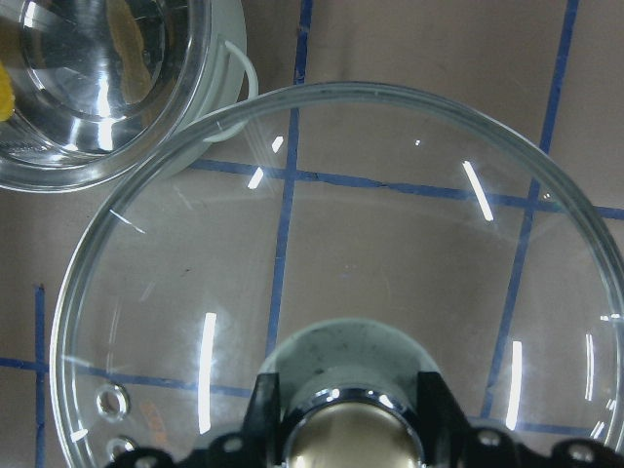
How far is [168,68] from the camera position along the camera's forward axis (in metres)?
0.387

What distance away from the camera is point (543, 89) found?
416 millimetres

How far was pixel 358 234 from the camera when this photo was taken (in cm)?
44.9

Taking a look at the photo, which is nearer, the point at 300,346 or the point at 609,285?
the point at 300,346

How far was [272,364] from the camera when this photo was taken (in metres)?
0.154

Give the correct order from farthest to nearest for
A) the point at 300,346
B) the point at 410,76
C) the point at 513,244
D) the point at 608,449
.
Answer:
1. the point at 513,244
2. the point at 410,76
3. the point at 300,346
4. the point at 608,449

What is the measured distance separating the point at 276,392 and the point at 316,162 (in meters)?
0.322

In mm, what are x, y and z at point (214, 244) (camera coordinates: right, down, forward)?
(-94, 10, 431)

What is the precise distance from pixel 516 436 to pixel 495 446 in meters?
0.418

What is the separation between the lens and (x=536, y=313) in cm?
45.5

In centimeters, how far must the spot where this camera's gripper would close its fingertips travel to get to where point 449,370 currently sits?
34.5

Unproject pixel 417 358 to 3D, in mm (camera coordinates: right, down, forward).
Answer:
(36, 43, 155)

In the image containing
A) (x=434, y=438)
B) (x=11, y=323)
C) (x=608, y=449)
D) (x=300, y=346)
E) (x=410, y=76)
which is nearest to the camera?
(x=608, y=449)

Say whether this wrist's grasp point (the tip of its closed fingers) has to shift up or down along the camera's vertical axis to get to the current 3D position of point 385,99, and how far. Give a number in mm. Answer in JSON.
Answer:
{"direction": "up", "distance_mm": 113}

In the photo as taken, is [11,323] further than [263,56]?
Yes

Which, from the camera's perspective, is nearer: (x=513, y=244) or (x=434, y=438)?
(x=434, y=438)

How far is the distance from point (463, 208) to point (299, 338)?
1.077 ft

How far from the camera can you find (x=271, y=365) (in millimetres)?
154

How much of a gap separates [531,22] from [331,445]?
42.0 centimetres

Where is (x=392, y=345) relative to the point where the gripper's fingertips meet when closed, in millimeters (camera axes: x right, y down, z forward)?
(15, -20, -5)

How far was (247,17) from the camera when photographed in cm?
41.2

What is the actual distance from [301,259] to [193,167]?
0.453ft

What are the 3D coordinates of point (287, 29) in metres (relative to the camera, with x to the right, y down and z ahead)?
(-0.025, -0.186, 0.413)

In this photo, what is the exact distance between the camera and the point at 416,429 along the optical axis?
0.430ft

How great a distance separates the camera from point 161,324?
1.362 feet

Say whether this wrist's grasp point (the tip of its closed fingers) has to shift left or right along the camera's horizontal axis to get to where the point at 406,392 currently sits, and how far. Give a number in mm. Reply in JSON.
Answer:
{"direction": "right", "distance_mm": 18}

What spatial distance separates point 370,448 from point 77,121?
1.240ft
